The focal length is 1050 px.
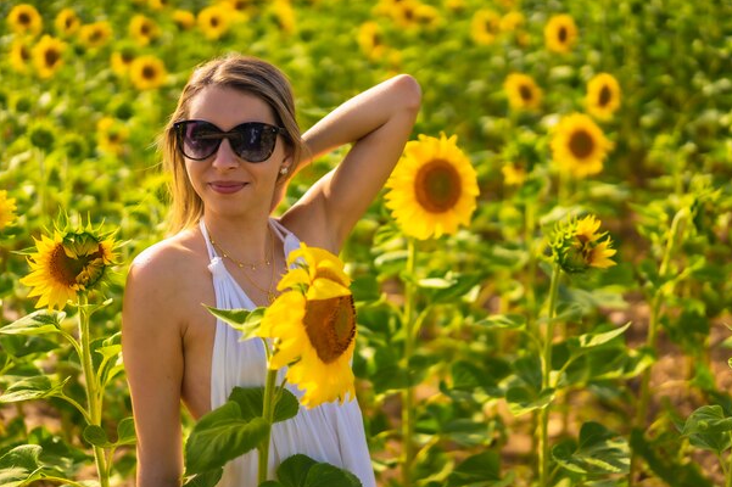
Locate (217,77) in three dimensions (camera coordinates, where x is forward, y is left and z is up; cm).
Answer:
(156, 22, 25)

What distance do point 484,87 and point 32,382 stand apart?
10.7ft

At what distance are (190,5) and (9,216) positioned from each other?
406 centimetres

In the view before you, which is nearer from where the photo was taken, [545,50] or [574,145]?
[574,145]

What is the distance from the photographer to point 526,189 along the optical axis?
2.74 m

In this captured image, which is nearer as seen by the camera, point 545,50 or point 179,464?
point 179,464

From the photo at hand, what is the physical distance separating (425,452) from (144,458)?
1178mm

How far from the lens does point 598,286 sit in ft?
8.30

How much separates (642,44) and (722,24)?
0.36m

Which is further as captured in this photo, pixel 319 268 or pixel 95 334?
pixel 95 334

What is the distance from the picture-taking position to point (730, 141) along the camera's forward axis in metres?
3.35

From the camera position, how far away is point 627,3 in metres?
4.60

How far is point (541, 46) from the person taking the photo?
5.05 meters

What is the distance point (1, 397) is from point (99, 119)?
2481mm

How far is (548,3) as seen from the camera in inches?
216

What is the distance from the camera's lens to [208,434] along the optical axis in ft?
4.05

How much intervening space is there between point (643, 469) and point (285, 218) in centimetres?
136

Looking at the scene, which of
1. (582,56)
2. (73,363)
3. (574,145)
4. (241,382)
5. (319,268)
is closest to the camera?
(319,268)

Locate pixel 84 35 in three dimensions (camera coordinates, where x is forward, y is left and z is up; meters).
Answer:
(4.17, 1.12, 0.82)

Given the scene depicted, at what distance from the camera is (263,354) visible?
1472 mm

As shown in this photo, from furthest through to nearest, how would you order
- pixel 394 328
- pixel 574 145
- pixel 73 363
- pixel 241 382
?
pixel 574 145
pixel 394 328
pixel 73 363
pixel 241 382

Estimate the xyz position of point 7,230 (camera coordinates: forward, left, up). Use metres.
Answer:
(2.03, 0.69, 0.02)

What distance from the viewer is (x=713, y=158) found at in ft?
11.3
